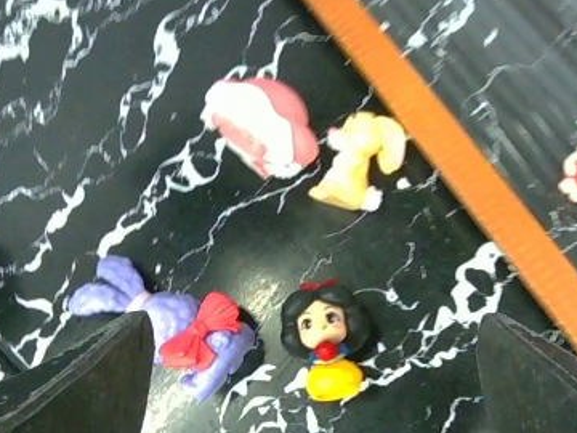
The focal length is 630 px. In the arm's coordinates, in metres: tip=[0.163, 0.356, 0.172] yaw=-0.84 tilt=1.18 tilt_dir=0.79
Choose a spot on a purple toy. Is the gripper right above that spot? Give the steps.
Purple toy: pixel (202, 337)
Where the gripper would land: (362, 380)
Gap right in the image: about -0.071 m
Gap up in the image: about 0.020 m
Image right, in the arm's axes = (cos(yaw), sin(yaw)) = (cos(-0.84), sin(-0.84)) = (0.667, -0.745)
Image up, in the arm's axes = (-sin(yaw), cos(yaw)) = (0.745, 0.667)
Move = gap right * image right + gap up * image up = -0.071 * (0.667, -0.745) + 0.020 * (0.745, 0.667) = (-0.032, 0.066) m
Target = tip + move = (0.163, 0.356) + (-0.032, 0.066) = (0.131, 0.422) m
Length of the move = sqrt((-0.032)^2 + 0.066^2) = 0.073 m
Lined up (within 0.02 m)? 0.073 >= 0.02, so no
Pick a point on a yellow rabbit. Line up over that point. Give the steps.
Yellow rabbit: pixel (369, 135)
Where the gripper would land: (362, 380)
Gap right in the image: about 0.007 m
Gap up in the image: about 0.116 m
Image right, in the arm's axes = (cos(yaw), sin(yaw)) = (cos(-0.84), sin(-0.84)) = (0.667, -0.745)
Image up, in the arm's axes = (-sin(yaw), cos(yaw)) = (0.745, 0.667)
Move = gap right * image right + gap up * image up = 0.007 * (0.667, -0.745) + 0.116 * (0.745, 0.667) = (0.091, 0.072) m
Target = tip + move = (0.163, 0.356) + (0.091, 0.072) = (0.254, 0.428) m
Length of the move = sqrt(0.091^2 + 0.072^2) = 0.116 m
Lined up to begin with (within 0.02 m)? 0.116 >= 0.02, so no
